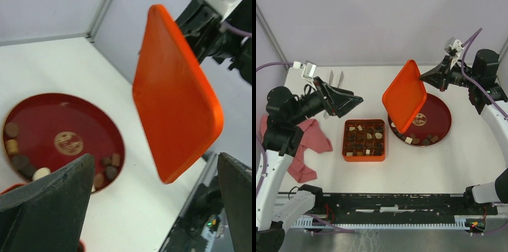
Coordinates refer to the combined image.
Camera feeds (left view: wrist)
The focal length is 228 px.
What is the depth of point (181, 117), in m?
0.255
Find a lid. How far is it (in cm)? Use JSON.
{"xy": [176, 94], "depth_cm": 25.7}
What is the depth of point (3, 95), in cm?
55.8
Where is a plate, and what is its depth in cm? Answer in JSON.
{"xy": [63, 112], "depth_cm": 62.6}
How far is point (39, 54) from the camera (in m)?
0.712
